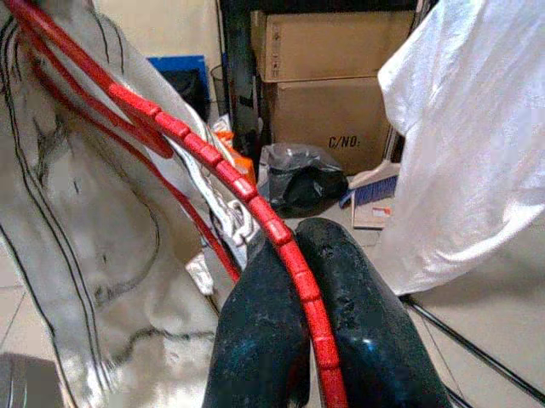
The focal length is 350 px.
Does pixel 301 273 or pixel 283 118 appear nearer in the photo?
pixel 301 273

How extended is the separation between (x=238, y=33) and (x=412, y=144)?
73.1 centimetres

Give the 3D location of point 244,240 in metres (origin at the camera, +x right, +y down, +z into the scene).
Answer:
(-0.007, 0.012, 0.101)

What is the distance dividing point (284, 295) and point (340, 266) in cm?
1.3

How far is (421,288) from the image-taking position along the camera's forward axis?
75.5cm

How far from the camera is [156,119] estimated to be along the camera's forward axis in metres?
0.07

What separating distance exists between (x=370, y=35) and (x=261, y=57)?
1.035 ft

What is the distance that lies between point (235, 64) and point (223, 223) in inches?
43.16

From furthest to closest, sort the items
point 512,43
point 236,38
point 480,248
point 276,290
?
point 236,38 > point 480,248 > point 512,43 > point 276,290

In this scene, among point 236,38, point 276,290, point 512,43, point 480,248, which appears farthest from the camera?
point 236,38

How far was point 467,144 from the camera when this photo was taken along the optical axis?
1.694 ft

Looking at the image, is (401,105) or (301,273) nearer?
(301,273)

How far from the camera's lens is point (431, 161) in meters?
0.54

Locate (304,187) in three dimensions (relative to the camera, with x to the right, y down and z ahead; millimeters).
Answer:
(109, -41, 1083)

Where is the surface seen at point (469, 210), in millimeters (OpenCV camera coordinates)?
(344, 17, 583)

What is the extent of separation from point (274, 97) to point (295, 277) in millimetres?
1076

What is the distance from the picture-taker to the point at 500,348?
2.561ft

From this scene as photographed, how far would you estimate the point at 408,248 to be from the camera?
2.210ft

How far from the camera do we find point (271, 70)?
100.6cm

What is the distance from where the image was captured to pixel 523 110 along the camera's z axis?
47.7cm

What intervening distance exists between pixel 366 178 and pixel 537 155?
58.0cm

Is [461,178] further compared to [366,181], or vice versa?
[366,181]

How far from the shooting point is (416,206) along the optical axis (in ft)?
1.94
